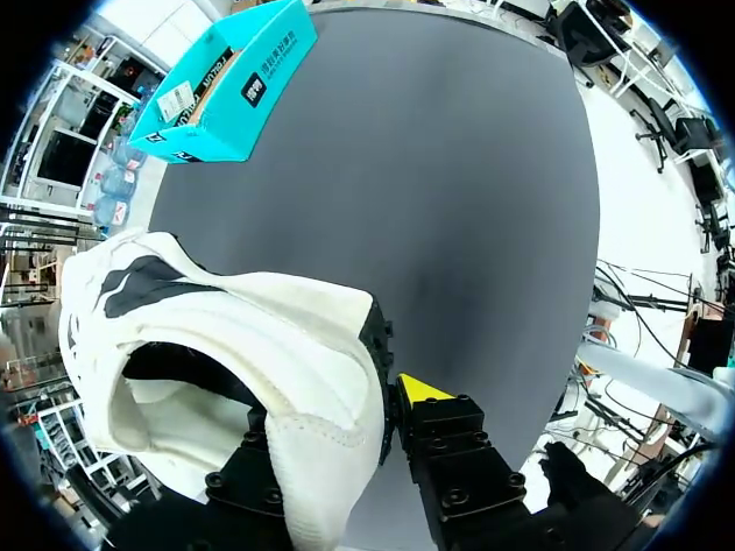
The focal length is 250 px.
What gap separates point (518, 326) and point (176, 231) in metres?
0.690

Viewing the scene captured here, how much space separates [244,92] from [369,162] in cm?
26.3

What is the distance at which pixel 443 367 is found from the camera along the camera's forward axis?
1.146 ft

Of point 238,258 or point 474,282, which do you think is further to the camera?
point 238,258

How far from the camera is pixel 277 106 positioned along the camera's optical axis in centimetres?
39.1

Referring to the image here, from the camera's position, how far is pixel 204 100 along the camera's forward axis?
416 mm

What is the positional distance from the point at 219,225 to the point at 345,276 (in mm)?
266

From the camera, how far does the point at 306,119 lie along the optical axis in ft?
1.254

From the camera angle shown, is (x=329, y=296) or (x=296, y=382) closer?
(x=296, y=382)

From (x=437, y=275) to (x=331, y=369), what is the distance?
0.981 feet

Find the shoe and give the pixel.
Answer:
[230, 336]

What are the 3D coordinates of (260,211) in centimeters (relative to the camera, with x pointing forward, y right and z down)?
(38.7, -18.5, -11.2)

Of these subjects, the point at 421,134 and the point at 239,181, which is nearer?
the point at 421,134

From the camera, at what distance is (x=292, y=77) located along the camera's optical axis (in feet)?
1.282

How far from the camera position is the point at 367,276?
365 millimetres

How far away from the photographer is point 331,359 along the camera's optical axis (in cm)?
8.1

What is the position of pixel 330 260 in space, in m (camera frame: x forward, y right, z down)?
(0.371, -0.057, -0.023)

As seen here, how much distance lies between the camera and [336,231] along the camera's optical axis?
37.1 centimetres
